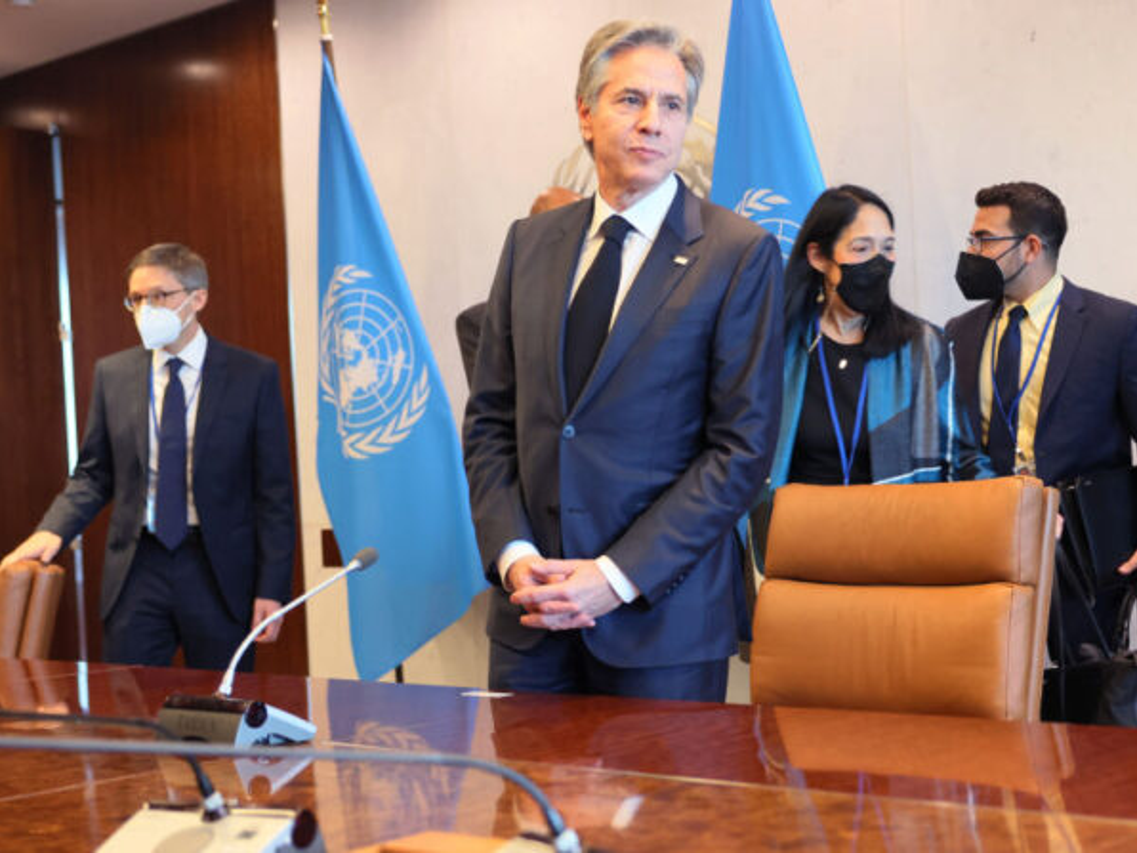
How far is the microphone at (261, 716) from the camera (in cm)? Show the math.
Opposite edges: (162, 727), (377, 551)
Real size across the view ≈ 32.1 cm
Size in the image = √((377 − 162)² + (727 − 551)²) = 278 px
Focal length ≈ 1450 px
Distance from the camera = focal length × real size ÷ size in the image = 1450 × 32.1 ÷ 278 = 167.4 cm
